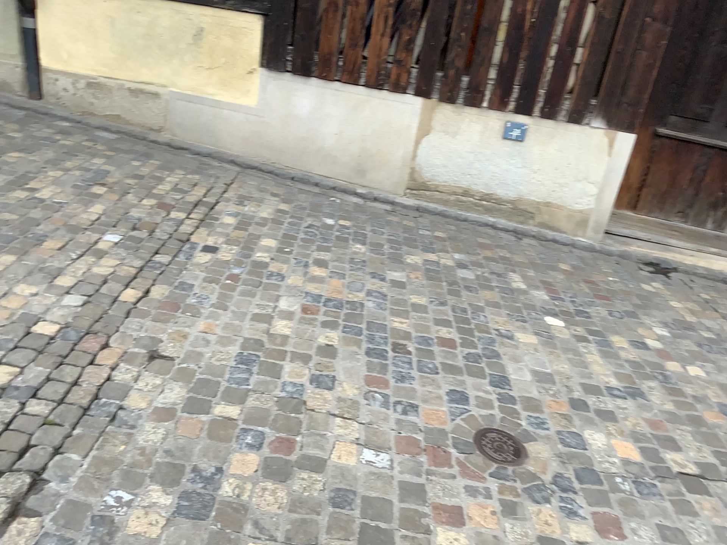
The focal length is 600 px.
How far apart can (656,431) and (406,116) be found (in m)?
2.69

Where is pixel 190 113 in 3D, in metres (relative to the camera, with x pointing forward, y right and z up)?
(4.46, -1.24, 1.18)

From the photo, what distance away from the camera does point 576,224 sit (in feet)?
14.6

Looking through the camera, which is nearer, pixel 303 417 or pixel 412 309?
pixel 303 417

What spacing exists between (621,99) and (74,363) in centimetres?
370

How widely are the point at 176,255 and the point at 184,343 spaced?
0.78 metres

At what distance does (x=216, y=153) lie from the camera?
14.8 ft

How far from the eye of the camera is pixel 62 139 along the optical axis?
4.18 metres

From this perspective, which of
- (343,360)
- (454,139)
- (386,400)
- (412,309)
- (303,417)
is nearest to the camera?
(303,417)

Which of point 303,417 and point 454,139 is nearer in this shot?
point 303,417

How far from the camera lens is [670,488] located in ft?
6.76

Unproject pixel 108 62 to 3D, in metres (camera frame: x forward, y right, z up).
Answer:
(4.36, -1.81, 1.52)

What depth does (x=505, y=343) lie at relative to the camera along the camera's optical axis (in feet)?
9.22

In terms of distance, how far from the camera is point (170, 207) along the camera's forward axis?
3508 millimetres

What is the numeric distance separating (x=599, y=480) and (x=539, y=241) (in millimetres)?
2490

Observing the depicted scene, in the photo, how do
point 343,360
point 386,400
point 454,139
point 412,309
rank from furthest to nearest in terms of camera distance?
1. point 454,139
2. point 412,309
3. point 343,360
4. point 386,400

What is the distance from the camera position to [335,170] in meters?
4.47

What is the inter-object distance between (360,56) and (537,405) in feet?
9.01

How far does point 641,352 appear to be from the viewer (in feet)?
9.72

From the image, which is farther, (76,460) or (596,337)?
(596,337)

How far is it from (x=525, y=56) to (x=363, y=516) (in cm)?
332

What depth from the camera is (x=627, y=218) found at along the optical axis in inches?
186

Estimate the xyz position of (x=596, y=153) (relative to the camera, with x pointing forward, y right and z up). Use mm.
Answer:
(4234, 1677, 841)
